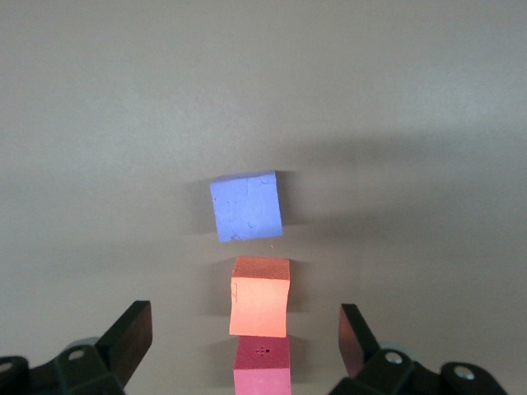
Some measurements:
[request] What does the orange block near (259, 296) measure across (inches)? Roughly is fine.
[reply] My estimate is 2 inches.
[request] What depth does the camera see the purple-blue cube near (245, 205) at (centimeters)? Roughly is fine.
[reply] Looks like 30 centimeters.
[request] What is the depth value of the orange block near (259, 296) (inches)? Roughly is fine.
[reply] 12 inches.
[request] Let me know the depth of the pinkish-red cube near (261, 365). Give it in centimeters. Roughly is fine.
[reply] The camera is 34 centimeters from the pinkish-red cube near (261, 365).
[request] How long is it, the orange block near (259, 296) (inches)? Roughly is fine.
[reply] I'd say 3 inches.
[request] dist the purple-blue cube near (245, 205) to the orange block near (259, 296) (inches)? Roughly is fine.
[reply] Roughly 4 inches.
